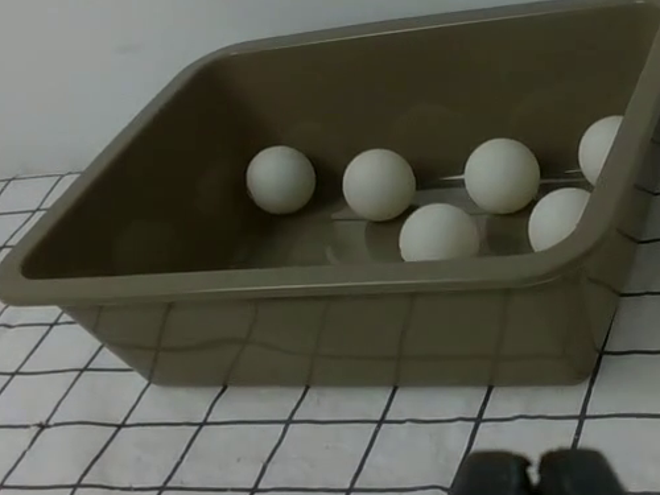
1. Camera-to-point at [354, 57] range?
66.1 centimeters.
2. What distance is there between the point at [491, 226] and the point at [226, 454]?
18.0 centimeters.
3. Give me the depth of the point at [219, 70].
69.9 centimeters.
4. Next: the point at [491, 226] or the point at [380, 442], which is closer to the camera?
The point at [380, 442].
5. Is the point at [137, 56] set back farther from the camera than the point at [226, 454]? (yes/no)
Yes.
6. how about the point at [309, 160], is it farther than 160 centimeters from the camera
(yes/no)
No.
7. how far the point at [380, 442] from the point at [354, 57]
23.1 centimeters.
